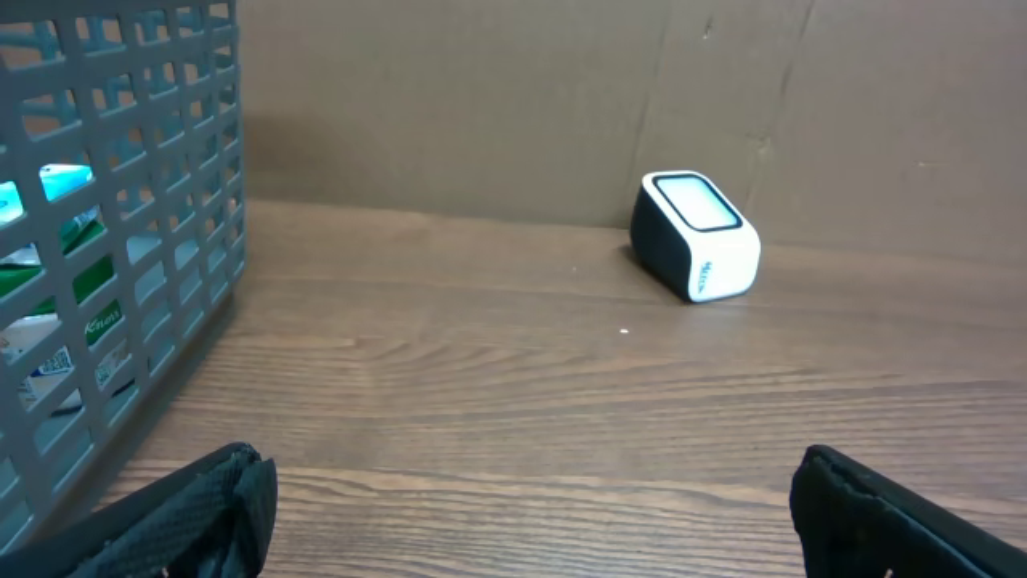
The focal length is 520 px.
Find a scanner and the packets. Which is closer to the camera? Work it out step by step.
Scanner: pixel (695, 236), depth ~ 47.5 cm
Packets: pixel (100, 325), depth ~ 23.3 cm
Compare the depths: 23.3 < 47.5
Answer: packets
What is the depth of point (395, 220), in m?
0.591
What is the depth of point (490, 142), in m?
0.588
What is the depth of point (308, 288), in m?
0.451
